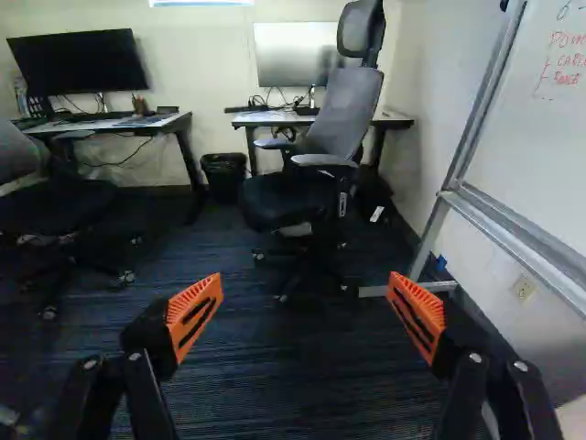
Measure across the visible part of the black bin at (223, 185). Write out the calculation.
Real size: about 44.4 cm
Edge pixels: (223, 153), (223, 203)
Size in pixels = 203 - 153 = 50 px
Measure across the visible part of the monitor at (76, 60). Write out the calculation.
Real size: about 37.2 cm
Edge pixels: (75, 32), (79, 92)
Size in pixels = sqrt((79 - 75)^2 + (92 - 32)^2) = 60 px
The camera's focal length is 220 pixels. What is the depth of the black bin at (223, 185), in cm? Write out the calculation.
Distance from the camera = focal length * real size / size in pixels = 220 * 44.4 / 50 = 195.4 cm
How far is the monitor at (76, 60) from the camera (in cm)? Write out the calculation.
Distance from the camera = focal length * real size / size in pixels = 220 * 37.2 / 60 = 136.4 cm
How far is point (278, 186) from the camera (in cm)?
109.2
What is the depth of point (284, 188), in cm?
107.6
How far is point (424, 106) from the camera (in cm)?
139.3
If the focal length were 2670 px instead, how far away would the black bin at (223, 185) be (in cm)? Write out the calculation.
Distance from the camera = focal length * real size / size in pixels = 2670 * 44.4 / 50 = 2371.0 cm
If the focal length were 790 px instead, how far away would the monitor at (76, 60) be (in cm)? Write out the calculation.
Distance from the camera = focal length * real size / size in pixels = 790 * 37.2 / 60 = 489.8 cm
